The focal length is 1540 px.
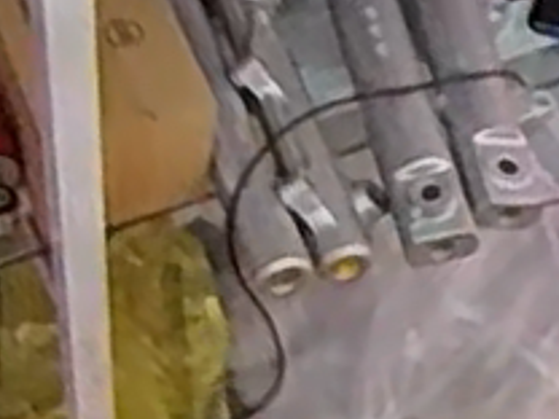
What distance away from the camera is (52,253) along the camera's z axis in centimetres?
87.8

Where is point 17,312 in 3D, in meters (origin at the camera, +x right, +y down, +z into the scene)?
(-0.195, 0.078, 1.141)

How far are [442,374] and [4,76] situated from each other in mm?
446

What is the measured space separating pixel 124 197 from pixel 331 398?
35.1cm

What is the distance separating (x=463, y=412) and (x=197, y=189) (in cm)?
38.9

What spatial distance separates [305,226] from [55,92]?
170mm

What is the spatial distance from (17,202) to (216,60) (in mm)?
184

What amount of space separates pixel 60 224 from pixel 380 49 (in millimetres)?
229

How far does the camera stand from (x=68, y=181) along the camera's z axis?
81.5 centimetres

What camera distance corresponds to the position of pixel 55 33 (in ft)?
2.362

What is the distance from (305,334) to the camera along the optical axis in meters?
1.191

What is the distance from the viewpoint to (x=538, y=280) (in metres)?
1.227

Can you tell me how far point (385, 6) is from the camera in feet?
3.079

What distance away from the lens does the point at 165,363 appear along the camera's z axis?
3.990ft

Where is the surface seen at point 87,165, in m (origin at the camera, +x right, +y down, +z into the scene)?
(-0.101, -0.023, 0.805)

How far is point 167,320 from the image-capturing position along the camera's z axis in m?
1.229

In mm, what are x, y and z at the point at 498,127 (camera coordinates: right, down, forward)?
(123, -47, 892)

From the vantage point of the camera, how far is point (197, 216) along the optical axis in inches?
49.36
